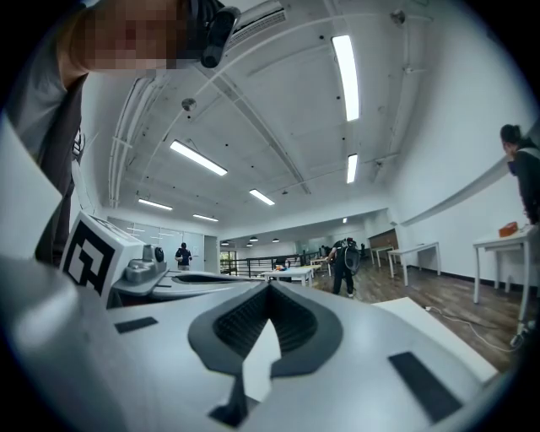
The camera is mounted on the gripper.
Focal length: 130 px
> The surface at (165, 213) is how far from the camera?
Approx. 4.37 m.
> depth from camera for the surface at (192, 116)
Approx. 1.78 m.
> How far is the surface at (288, 272) from me, looking through this camera?
Approx. 2.20 m.
